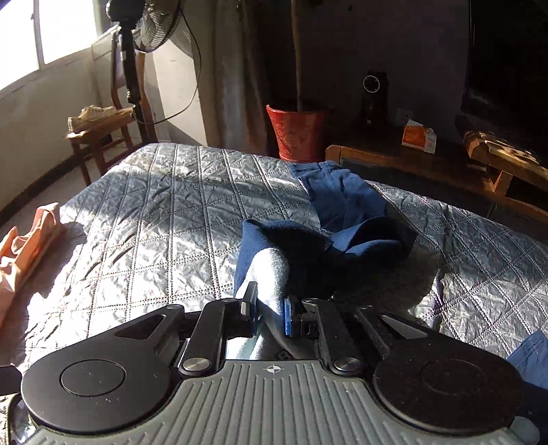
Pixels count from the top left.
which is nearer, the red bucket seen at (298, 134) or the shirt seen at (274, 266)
the shirt
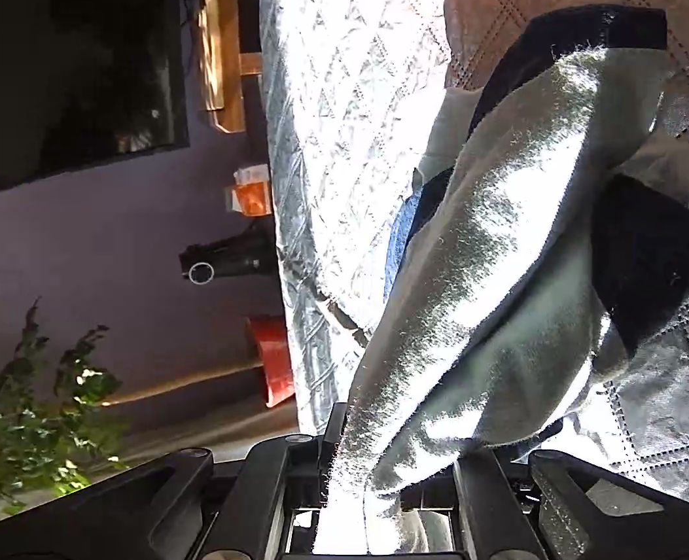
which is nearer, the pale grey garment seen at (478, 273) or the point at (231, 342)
the pale grey garment seen at (478, 273)
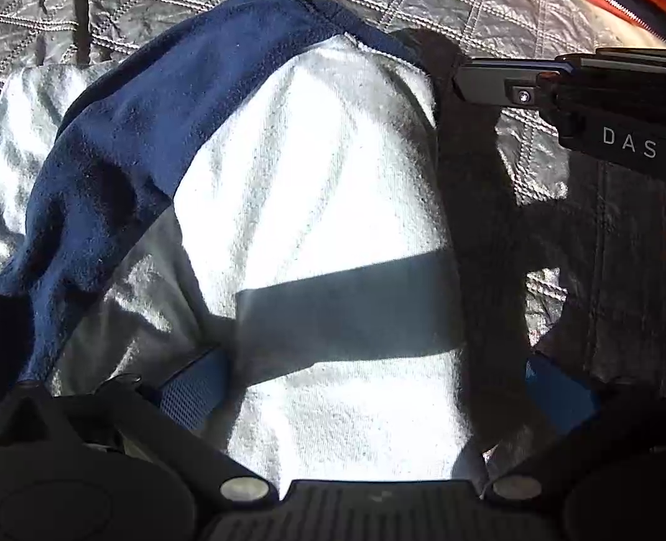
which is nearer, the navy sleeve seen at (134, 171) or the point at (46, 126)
the navy sleeve seen at (134, 171)
